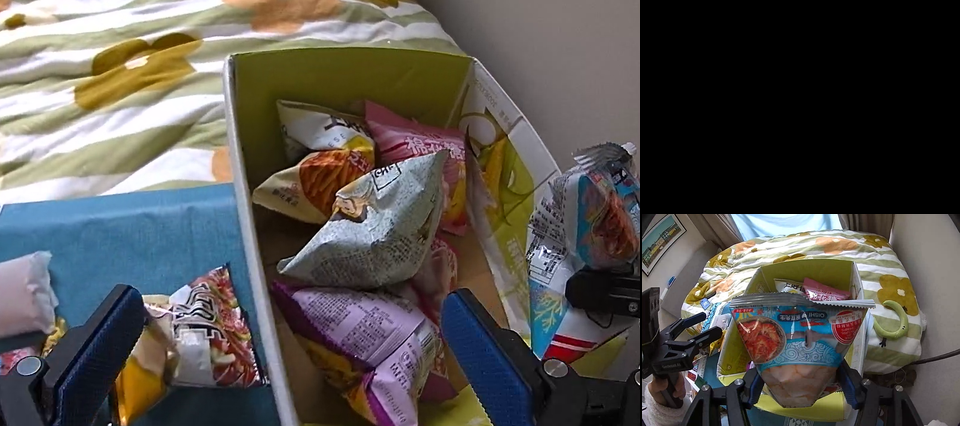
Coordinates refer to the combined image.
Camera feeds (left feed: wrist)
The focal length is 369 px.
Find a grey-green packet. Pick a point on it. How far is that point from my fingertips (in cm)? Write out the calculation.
Where the fingertips would meet: pixel (293, 284), depth: about 13.1 cm
Grey-green packet: pixel (373, 234), depth: about 20.7 cm
Ahead = object depth - fingertip depth = 20.7 - 13.1 = 7.6 cm
Right of the fingertips: about 4.5 cm
Down from the fingertips: about -0.9 cm
Distance = sqrt(ahead^2 + right^2 + down^2) = sqrt(7.6^2 + 4.5^2 + (-0.9)^2) = 8.9 cm
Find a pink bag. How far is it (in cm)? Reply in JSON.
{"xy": [414, 138], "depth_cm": 30.3}
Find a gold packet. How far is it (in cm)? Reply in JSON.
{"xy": [139, 389], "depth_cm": 18.2}
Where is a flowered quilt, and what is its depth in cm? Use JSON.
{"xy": [56, 61], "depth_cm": 64.6}
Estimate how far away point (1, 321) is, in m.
0.217
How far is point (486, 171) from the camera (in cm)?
32.6
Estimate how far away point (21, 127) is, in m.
0.560
